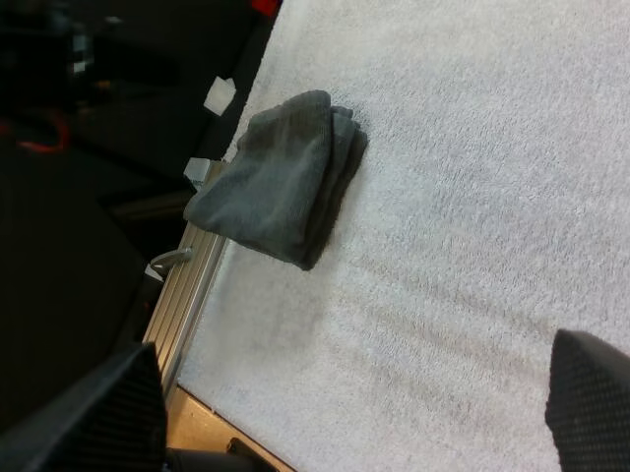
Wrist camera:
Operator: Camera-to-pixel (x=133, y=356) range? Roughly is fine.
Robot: It's 10 centimetres away.
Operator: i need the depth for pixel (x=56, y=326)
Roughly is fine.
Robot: It's roughly 120 centimetres from the lens.
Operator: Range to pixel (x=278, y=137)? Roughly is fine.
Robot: About 60 centimetres.
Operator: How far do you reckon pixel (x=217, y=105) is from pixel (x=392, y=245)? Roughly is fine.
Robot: Looks like 86 centimetres.
